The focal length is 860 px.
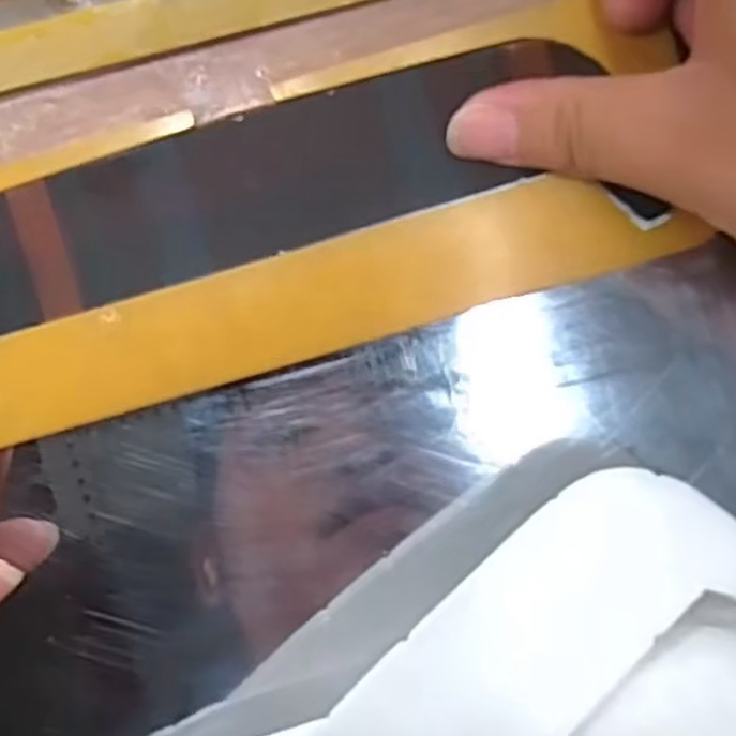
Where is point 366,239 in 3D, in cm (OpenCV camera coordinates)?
(-0.1, -3.4, 21.9)

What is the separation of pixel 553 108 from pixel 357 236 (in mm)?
57

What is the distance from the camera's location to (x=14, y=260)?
218 millimetres

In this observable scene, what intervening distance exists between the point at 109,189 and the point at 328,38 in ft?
0.229

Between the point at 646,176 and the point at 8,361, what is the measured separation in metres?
0.163

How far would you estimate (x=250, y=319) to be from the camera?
218 mm

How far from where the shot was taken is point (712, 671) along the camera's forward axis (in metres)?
0.207

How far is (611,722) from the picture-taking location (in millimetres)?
204

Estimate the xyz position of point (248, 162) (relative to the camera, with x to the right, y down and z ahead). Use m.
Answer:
(-0.032, -0.054, 0.220)

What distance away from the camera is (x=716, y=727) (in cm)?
20.5

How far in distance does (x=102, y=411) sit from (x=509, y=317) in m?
0.109

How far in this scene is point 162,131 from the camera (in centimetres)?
21.4

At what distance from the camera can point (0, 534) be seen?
9.51 inches

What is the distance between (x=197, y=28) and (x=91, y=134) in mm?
39

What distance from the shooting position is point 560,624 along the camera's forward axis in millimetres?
206

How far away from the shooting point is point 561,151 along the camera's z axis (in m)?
0.207

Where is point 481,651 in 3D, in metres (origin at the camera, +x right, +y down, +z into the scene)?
(0.025, 0.064, 0.206)

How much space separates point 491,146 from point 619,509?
93 mm
